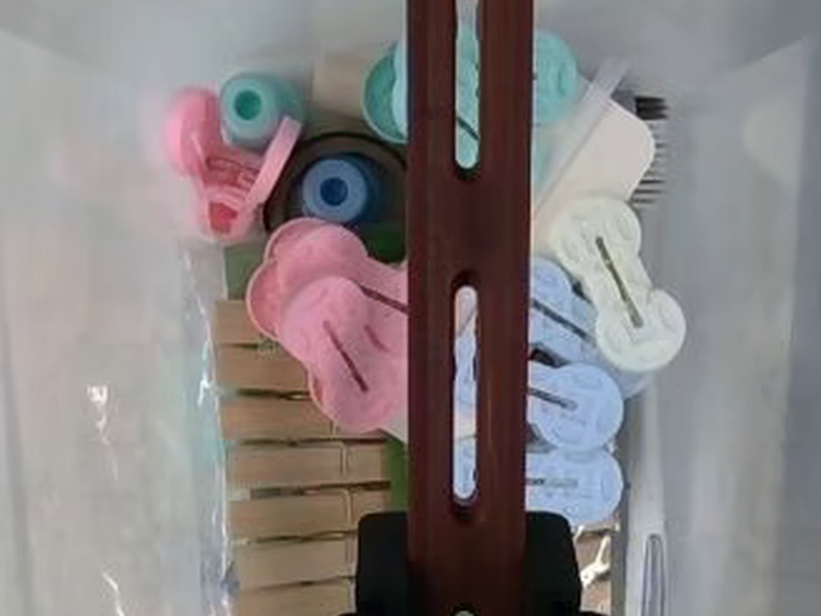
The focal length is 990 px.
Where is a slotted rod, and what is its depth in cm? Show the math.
Pixel: (469, 266)
Edge pixels: (406, 297), (529, 297)
Span in the image = 529 - 406 = 123 px
True span: about 1.9 cm
Depth = focal length * true span / span in the image = 990 * 1.9 / 123 = 15.3 cm
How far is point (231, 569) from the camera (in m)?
0.319
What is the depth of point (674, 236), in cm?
32.5
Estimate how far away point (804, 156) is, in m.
0.267
